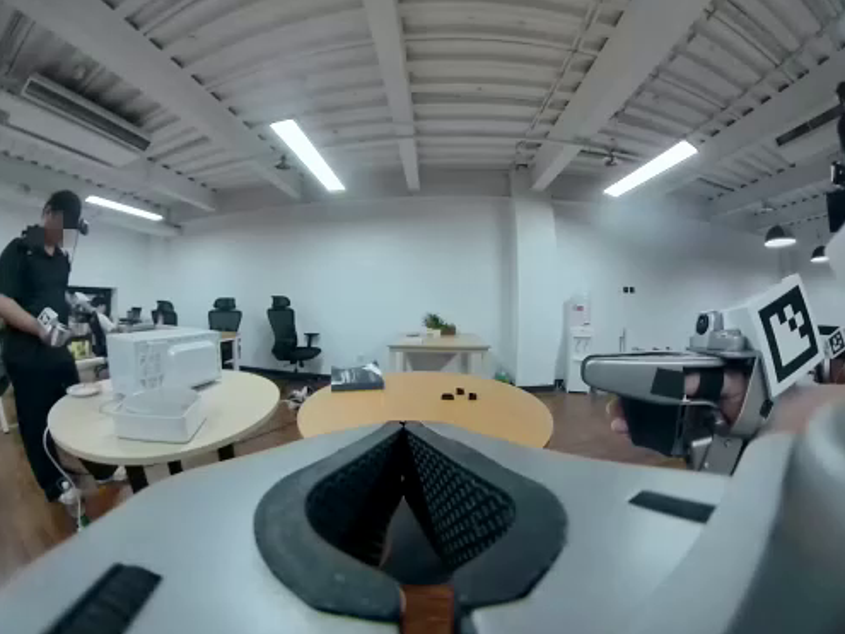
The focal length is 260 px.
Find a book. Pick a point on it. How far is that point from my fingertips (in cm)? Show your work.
Where the fingertips would meet: at (420, 417), depth: about 11.0 cm
Book: at (357, 373), depth: about 128.9 cm
Ahead = object depth - fingertip depth = 128.9 - 11.0 = 117.9 cm
Right of the fingertips: about -23.9 cm
Down from the fingertips: about 32.9 cm
Total distance = sqrt(ahead^2 + right^2 + down^2) = sqrt(117.9^2 + (-23.9)^2 + 32.9^2) = 124.7 cm
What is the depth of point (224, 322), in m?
3.257
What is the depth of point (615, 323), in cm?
317.6
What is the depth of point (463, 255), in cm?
342.3
